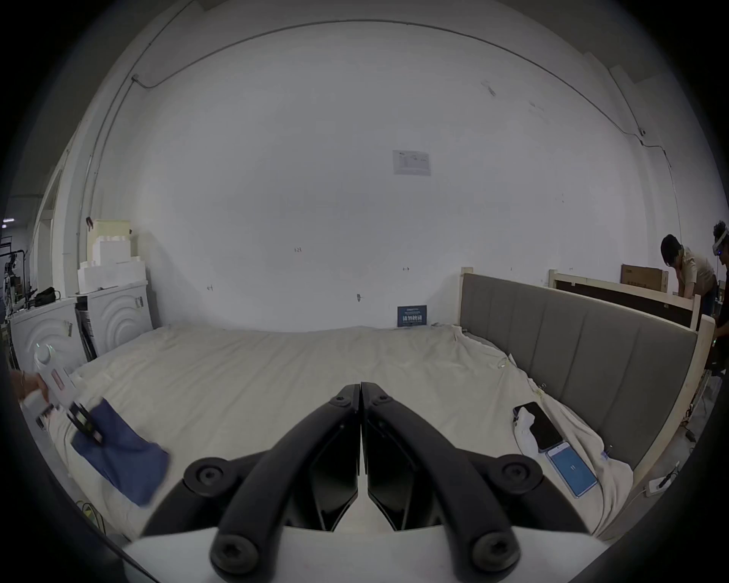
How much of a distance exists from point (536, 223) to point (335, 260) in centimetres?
140.8

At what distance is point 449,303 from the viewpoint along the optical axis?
48.42 inches

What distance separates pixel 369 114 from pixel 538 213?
132.2 centimetres

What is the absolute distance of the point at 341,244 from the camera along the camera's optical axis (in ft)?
3.822

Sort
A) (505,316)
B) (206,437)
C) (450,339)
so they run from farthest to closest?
(450,339)
(505,316)
(206,437)

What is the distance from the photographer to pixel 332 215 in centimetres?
113.7

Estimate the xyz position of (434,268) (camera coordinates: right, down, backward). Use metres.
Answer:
(0.398, -0.133, -1.197)

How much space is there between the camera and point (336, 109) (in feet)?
3.340

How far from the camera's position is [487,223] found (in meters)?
1.158

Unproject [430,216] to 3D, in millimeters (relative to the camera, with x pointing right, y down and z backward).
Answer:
(373, -430, -1149)

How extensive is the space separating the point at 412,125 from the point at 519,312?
119.9cm

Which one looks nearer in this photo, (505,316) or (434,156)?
(505,316)

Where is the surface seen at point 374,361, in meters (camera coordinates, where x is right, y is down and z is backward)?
(0.036, 0.261, -0.784)

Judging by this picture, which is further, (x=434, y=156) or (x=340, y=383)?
(x=434, y=156)

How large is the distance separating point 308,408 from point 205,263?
3.952ft

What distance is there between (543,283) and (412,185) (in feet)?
3.832

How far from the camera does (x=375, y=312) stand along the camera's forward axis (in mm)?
1227

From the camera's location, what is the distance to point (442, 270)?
3.934 ft

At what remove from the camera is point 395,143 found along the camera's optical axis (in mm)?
1071

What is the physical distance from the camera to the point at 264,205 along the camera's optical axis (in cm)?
111.4

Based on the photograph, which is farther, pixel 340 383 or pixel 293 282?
pixel 293 282

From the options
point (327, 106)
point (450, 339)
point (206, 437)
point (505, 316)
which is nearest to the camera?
point (206, 437)

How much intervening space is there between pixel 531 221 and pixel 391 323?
120.5 centimetres
